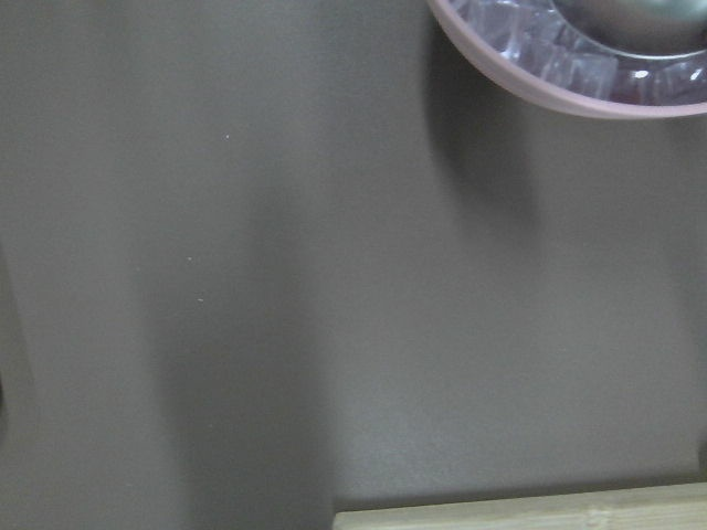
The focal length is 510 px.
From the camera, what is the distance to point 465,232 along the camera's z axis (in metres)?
0.288

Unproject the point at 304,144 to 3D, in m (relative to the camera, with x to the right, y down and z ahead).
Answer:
(-0.029, -0.069, 0.294)

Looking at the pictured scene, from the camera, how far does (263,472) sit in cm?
30.2

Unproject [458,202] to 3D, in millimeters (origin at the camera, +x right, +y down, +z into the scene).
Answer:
(59, -34, 288)

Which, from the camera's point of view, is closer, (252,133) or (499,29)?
(499,29)

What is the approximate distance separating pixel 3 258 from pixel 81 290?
0.053m

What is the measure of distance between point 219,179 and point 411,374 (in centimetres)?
15.9

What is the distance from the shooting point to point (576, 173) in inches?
11.14

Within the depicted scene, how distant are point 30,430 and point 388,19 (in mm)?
326

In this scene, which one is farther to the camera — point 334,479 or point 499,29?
point 334,479

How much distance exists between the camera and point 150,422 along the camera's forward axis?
0.306m

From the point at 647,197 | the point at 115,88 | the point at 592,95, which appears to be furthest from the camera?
the point at 115,88

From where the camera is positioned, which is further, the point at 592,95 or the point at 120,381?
the point at 120,381

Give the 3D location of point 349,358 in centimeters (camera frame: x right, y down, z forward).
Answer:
(-0.3, 5.5, 29.6)

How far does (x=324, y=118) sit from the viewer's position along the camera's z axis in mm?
293

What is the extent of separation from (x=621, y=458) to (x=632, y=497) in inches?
0.79

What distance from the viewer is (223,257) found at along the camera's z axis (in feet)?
0.983

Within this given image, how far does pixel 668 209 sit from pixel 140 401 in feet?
1.056

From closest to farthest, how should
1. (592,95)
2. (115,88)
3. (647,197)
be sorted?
(592,95)
(647,197)
(115,88)

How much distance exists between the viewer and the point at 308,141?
0.294m

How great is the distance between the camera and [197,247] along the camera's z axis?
0.986ft

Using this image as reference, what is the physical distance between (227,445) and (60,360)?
11.4 centimetres

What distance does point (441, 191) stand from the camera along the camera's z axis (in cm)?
28.9
